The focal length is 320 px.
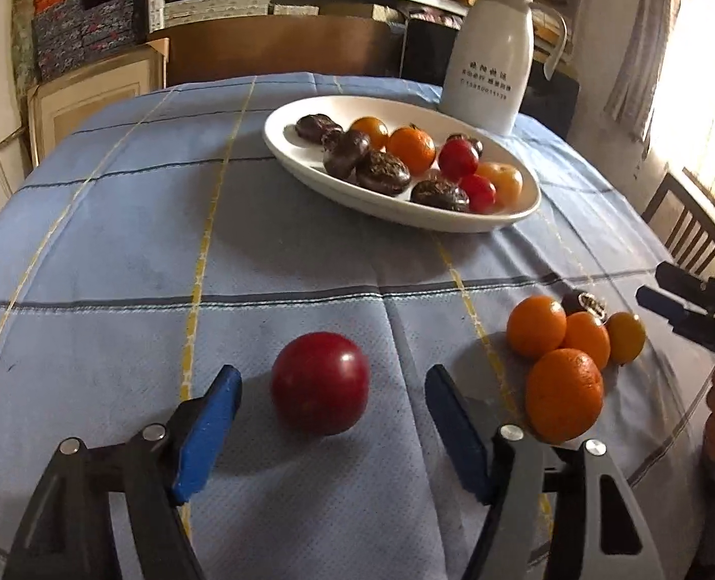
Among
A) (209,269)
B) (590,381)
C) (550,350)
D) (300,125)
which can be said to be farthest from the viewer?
(300,125)

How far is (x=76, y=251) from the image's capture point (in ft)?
0.52

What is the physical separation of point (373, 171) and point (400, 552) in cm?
22.3

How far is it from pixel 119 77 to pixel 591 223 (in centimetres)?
135.1

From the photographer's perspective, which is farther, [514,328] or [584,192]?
[584,192]

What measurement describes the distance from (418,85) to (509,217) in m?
0.56

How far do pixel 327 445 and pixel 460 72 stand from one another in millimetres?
528

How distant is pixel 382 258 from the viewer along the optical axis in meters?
0.20

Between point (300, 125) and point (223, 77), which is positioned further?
point (223, 77)

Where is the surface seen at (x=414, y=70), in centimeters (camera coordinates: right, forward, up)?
(23.4, 97.2, 83.6)

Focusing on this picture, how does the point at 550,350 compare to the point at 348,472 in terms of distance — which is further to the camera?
the point at 550,350

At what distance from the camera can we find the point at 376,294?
0.582 ft

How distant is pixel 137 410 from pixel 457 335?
0.551 ft

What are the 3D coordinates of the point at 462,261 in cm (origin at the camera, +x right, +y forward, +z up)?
(7.3, 20.9, 2.0)

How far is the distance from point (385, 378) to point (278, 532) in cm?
8.5

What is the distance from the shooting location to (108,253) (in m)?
0.17

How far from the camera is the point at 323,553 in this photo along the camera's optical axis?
8.7 centimetres

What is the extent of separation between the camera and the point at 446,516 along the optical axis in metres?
0.10

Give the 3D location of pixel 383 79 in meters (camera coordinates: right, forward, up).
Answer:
(0.064, 0.569, 0.454)

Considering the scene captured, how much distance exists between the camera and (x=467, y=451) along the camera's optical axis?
7.2cm

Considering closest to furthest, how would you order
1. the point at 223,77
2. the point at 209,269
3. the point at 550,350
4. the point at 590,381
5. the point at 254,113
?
the point at 590,381, the point at 550,350, the point at 209,269, the point at 254,113, the point at 223,77

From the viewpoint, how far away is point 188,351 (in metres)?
0.14

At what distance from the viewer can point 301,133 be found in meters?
0.27
